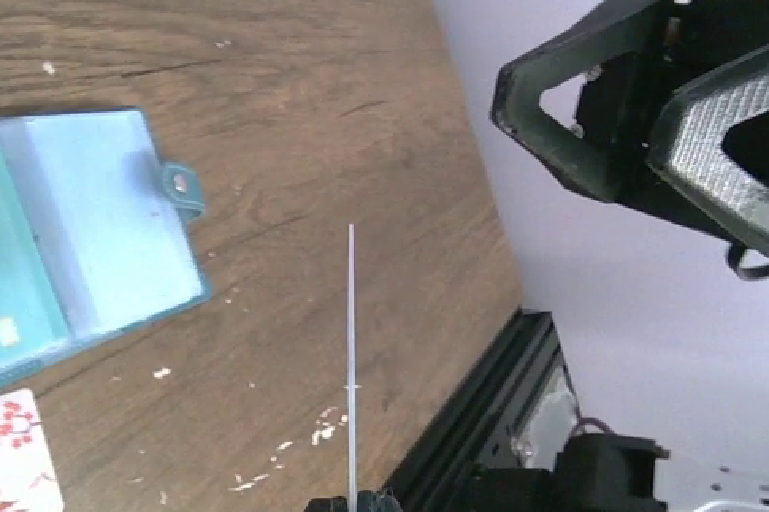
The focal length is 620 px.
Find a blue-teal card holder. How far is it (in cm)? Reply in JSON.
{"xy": [5, 244], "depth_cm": 24.5}
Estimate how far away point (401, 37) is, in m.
0.567
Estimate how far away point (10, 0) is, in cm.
27.4
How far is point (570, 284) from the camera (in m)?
0.735
